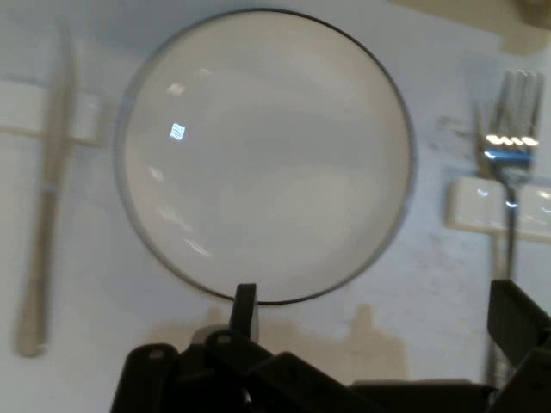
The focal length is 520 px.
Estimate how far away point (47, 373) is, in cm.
34.3
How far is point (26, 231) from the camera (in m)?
0.36
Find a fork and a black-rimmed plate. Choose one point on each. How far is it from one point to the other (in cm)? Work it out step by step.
Fork: at (510, 171), depth ≈ 33.1 cm
Black-rimmed plate: at (262, 156), depth ≈ 34.7 cm
Gap in the image plane ≈ 15.7 cm
Depth gap = 34.7 - 33.1 = 1.6 cm
Straight-line distance = √(gap in the image plane² + depth gap²) = √(15.7² + 1.6²) = 15.8 cm
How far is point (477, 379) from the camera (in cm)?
32.3
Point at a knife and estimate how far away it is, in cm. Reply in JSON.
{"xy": [47, 197], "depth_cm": 35.7}
